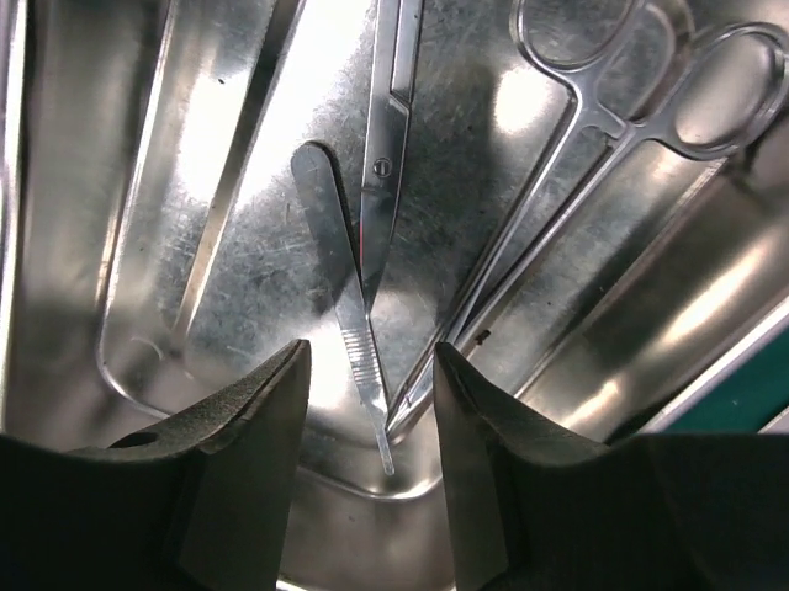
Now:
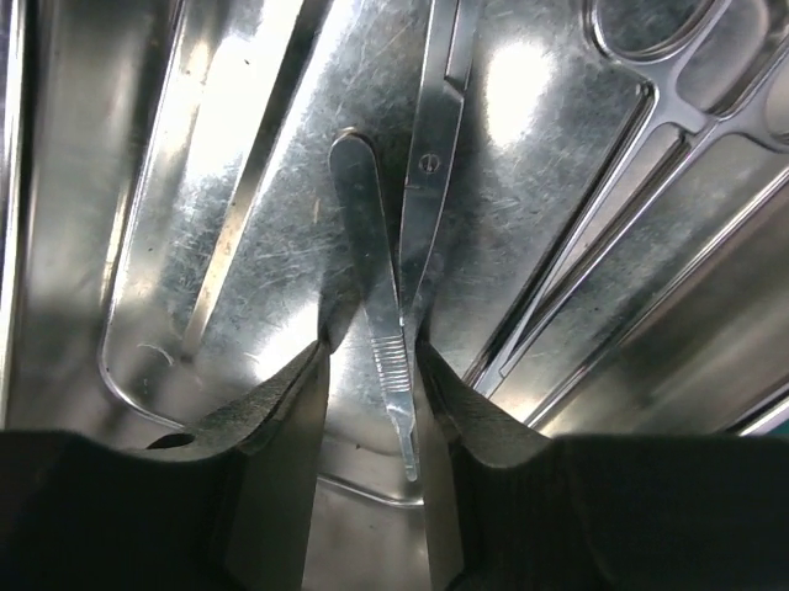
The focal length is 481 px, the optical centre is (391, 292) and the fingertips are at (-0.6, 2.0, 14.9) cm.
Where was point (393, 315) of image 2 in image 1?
[360, 310]
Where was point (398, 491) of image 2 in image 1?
[376, 485]
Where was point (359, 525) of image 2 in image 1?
[338, 517]
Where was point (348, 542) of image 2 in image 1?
[326, 531]
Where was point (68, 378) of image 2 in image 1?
[66, 371]
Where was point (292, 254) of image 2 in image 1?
[267, 252]
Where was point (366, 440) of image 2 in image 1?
[343, 434]
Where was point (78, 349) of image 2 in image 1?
[75, 343]
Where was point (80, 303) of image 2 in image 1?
[77, 300]
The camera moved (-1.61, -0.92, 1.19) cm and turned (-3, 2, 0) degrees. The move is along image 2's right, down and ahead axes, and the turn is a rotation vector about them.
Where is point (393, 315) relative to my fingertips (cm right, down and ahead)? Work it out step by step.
Match in image 1: (360, 310)
Lens distortion: small
Without the rotation = (360, 310) rotated by (3, -2, 0) degrees = (343, 285)
Parallax in x = 343 − 393 = -50 px
Pixels from centre = 343 − 391 = -48 px
Depth = (focal length × move right − pixels from centre × move ahead) ÷ parallax = (481 × (-1.61) − (-48) × 1.19) ÷ (-50) = (-774.41 − (-57.12)) ÷ (-50) = -717.29 ÷ (-50) = 14.3 cm
Right of the camera = (x − centre x) × depth ÷ focal length = (393 − 391) × 14.3 ÷ 481 = 0.1 cm
Down from the camera = (y − centre y) × depth ÷ focal length = (315 − 292) × 14.3 ÷ 481 = 0.7 cm
Offset = (right, down, depth) − fingertips = (0.1, 0.7, 14.3) − (-0.6, 2.0, 14.9) = (0.7, -1.3, -0.6) cm
Between the fingers? maybe
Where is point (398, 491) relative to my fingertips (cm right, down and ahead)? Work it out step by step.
Match in image 1: (376, 485)
Lens distortion: small
Without the rotation = (376, 485) rotated by (3, -2, 0) degrees = (360, 457)
Parallax in x = 360 − 398 = -38 px
Pixels from centre = 360 − 391 = -31 px
Depth = (focal length × move right − pixels from centre × move ahead) ÷ parallax = (481 × (-1.61) − (-31) × 1.19) ÷ (-38) = (-774.41 − (-36.89)) ÷ (-38) = -737.52 ÷ (-38) = 19.4 cm
Right of the camera = (x − centre x) × depth ÷ focal length = (398 − 391) × 19.4 ÷ 481 = 0.3 cm
Down from the camera = (y − centre y) × depth ÷ focal length = (491 − 292) × 19.4 ÷ 481 = 8.0 cm
Offset = (right, down, depth) − fingertips = (0.3, 8.0, 19.4) − (-0.6, 2.0, 14.9) = (0.9, 6.0, 4.5) cm
Between the fingers? no
